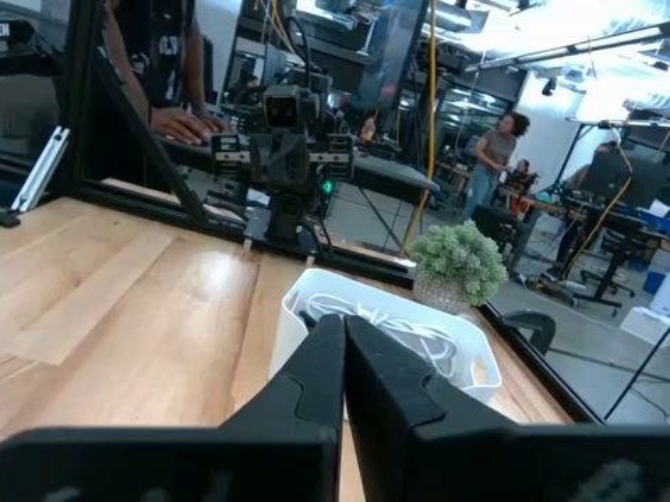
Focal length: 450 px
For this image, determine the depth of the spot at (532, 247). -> 5.33 m
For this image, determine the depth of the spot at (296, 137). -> 0.55 m
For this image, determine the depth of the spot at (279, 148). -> 0.55 m
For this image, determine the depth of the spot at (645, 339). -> 4.18 m
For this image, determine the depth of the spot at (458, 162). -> 5.55 m
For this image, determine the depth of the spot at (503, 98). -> 5.40 m
